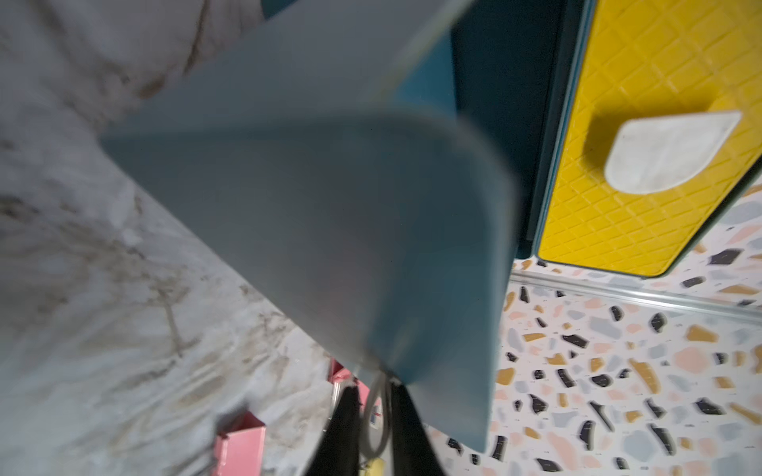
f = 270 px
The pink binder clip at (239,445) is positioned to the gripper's left.
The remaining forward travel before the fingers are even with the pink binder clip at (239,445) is 2.9 centimeters.
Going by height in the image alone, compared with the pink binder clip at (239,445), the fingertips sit higher.
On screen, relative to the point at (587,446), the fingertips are higher.
